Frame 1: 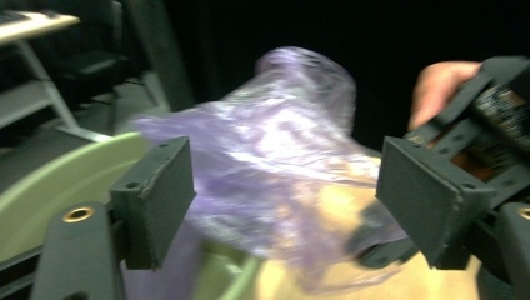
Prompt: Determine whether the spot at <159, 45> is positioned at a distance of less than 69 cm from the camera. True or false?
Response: false

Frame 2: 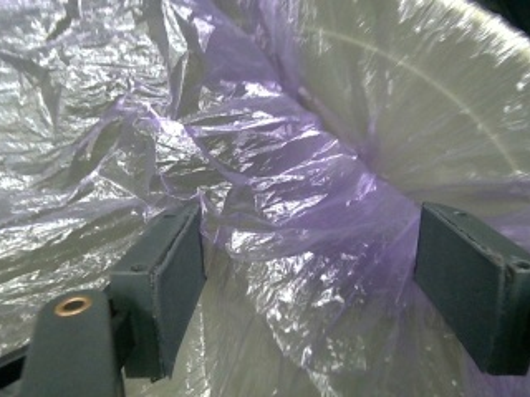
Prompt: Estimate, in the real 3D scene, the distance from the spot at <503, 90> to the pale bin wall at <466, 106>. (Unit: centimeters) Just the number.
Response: 1.5

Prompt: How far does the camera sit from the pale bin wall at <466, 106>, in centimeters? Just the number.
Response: 14.6

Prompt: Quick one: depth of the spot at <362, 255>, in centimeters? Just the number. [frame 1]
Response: 13.8

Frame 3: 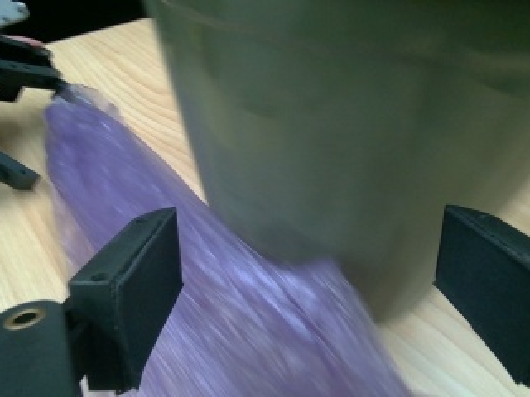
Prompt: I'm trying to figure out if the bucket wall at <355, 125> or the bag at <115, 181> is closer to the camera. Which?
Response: bucket wall

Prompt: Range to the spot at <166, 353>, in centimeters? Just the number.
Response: 19.2

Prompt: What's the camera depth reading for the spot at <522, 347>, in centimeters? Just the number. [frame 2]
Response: 6.8

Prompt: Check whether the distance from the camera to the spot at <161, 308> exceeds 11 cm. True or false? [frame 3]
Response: false

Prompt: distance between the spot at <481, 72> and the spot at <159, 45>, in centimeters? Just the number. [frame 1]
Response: 146.8

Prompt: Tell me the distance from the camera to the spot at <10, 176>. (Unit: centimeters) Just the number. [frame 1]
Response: 153.1

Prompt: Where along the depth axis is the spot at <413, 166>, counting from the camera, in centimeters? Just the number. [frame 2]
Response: 17.4

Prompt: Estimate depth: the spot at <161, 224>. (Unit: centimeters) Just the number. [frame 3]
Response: 8.6

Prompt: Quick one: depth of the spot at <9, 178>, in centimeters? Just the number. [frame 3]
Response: 27.3

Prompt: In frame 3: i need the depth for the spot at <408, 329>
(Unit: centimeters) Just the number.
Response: 20.7

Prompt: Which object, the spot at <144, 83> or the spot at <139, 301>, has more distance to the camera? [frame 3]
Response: spot at <144, 83>

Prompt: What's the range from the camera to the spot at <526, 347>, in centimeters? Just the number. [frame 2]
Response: 6.8

